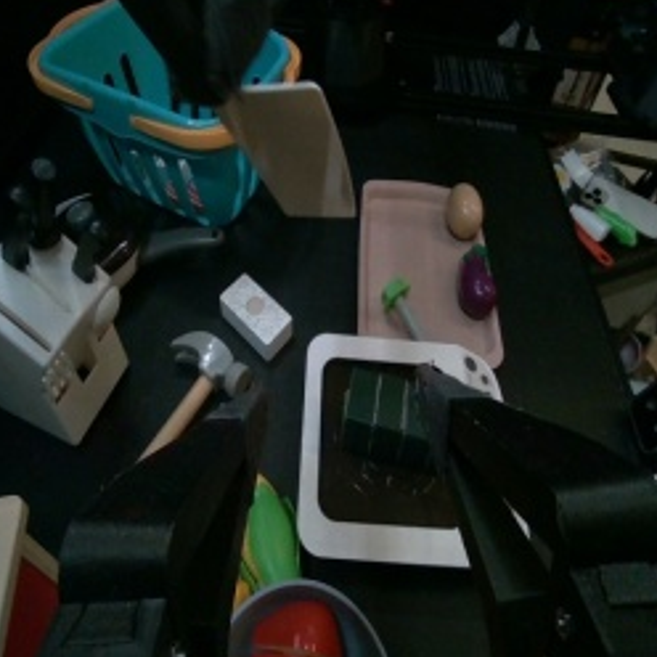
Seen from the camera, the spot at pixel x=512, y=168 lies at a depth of 21 inches.
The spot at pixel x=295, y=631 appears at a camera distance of 9 inches.
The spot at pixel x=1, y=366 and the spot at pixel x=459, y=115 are 22 inches apart.
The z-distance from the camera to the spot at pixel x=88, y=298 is 11 inches.
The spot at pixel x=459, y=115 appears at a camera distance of 23 inches.
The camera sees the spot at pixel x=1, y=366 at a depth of 11 inches.
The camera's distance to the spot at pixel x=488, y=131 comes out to 23 inches.
